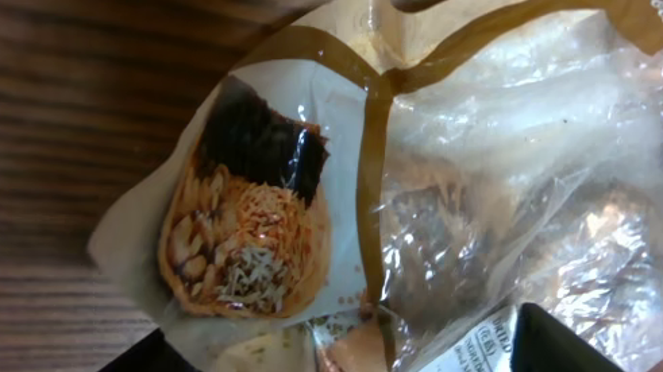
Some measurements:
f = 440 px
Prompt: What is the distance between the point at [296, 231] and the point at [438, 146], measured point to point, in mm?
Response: Around 43mm, point to point.

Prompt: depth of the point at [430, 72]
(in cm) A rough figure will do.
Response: Approximately 9cm.

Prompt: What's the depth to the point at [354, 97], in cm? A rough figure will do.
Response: The point at [354, 97] sits about 9cm away.

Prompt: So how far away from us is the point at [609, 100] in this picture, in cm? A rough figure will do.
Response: Close to 11cm.

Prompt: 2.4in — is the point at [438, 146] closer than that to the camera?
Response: No

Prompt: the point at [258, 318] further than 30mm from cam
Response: Yes

